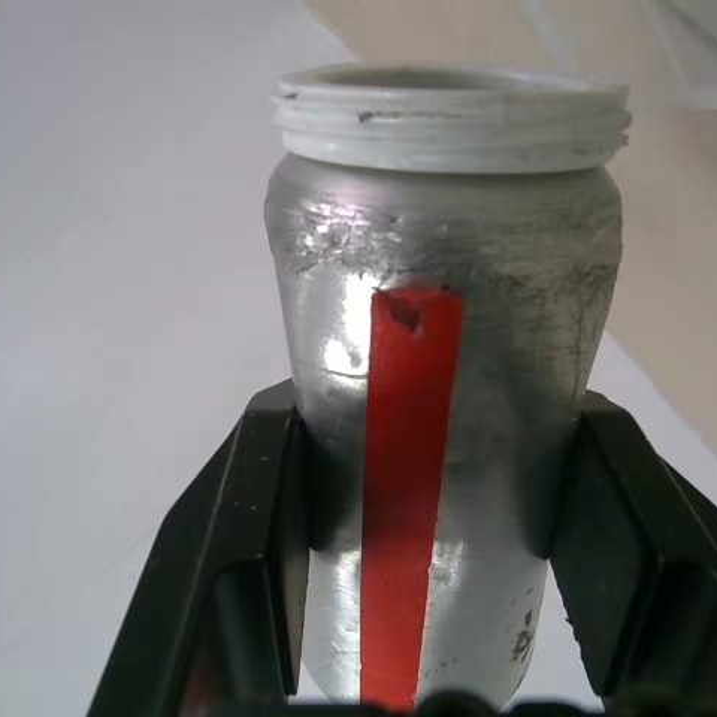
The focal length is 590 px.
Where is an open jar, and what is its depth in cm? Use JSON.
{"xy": [444, 375], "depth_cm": 6.5}
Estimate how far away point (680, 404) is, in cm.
43.7
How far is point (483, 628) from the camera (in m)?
0.09
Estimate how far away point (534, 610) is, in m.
0.10
